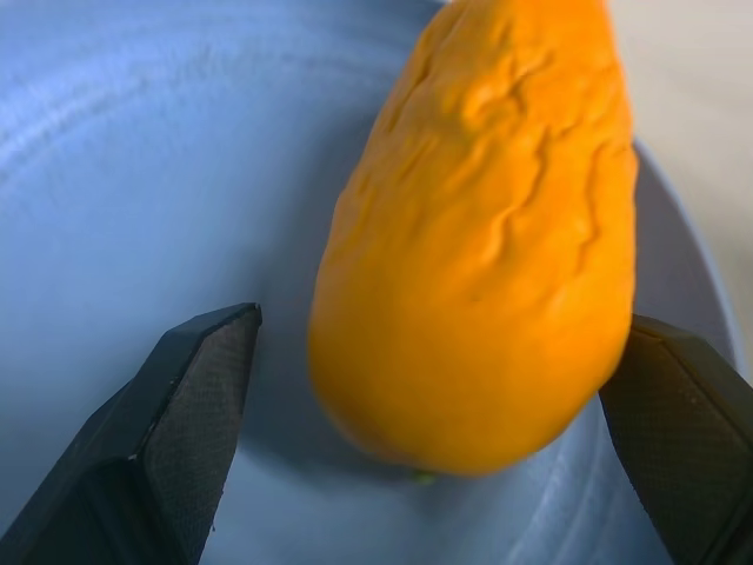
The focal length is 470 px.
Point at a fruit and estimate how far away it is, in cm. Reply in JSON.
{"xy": [482, 236], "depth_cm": 6.4}
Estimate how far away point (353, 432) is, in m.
0.075
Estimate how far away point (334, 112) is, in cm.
13.7
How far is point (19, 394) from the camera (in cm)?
9.3
